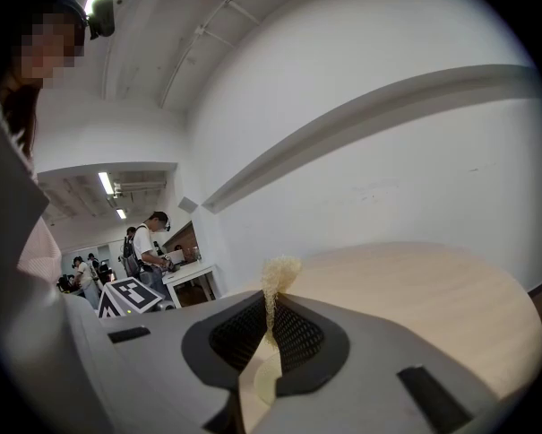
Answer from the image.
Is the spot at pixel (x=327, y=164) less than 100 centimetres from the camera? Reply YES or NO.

YES

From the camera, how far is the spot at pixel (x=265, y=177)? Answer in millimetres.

The spot at pixel (x=265, y=177) sits about 1016 millimetres away.

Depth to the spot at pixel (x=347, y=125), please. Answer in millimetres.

Maybe 610 millimetres.

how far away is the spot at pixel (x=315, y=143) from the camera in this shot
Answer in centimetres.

The depth is 74.2 centimetres.

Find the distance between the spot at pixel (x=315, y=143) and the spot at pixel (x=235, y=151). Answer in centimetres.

Estimated: 60.4 centimetres.

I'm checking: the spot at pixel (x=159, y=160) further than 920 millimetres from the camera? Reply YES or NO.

YES

